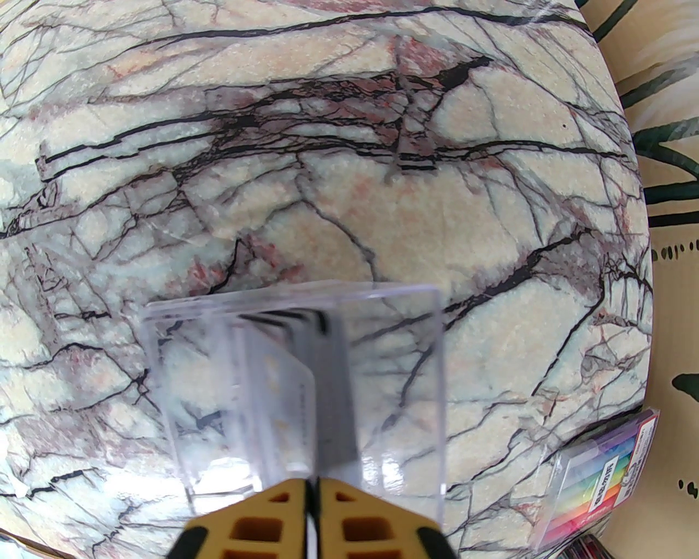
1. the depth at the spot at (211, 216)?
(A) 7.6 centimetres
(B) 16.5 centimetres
(B) 16.5 centimetres
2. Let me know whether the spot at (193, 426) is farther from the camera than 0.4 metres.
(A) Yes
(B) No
(B) No
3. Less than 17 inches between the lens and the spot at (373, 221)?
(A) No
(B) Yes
(B) Yes
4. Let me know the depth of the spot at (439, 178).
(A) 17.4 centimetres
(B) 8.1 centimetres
(A) 17.4 centimetres
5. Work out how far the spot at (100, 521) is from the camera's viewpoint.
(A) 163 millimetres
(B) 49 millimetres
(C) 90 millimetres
(A) 163 millimetres
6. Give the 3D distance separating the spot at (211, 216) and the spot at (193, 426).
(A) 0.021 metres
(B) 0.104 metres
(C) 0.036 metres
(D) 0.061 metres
(B) 0.104 metres
